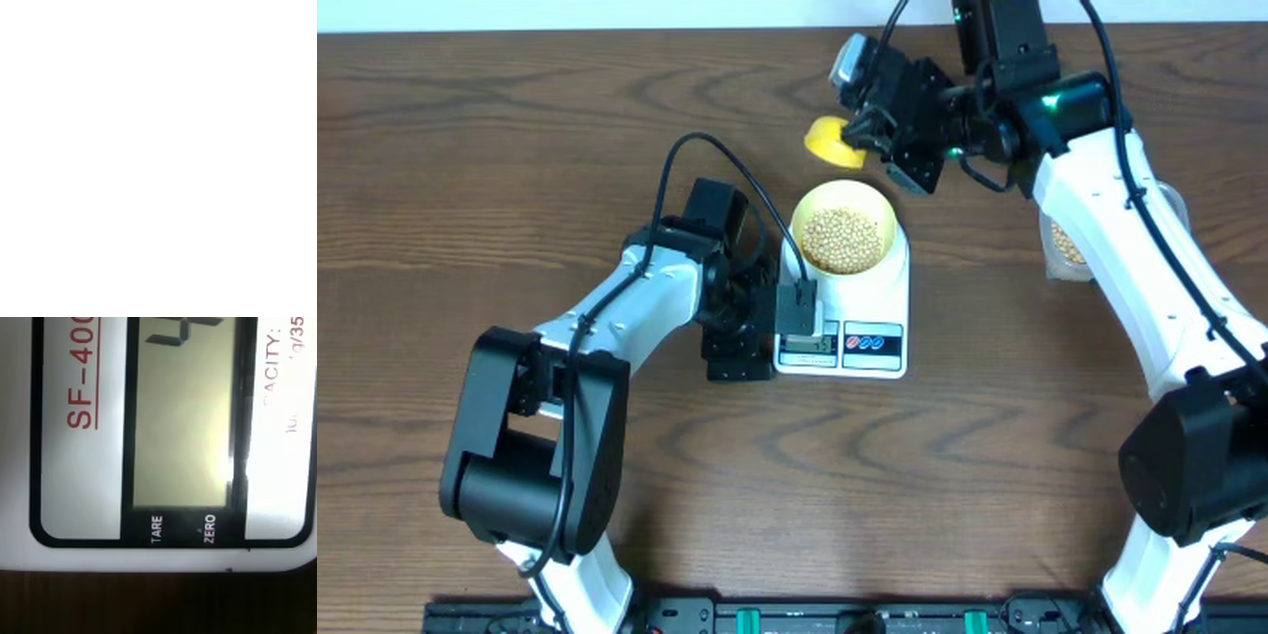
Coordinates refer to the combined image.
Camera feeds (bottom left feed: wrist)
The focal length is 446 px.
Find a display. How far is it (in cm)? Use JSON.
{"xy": [186, 369], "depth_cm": 8.7}
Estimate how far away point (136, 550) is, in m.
0.089
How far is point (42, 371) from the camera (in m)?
0.086
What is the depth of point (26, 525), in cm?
8.8
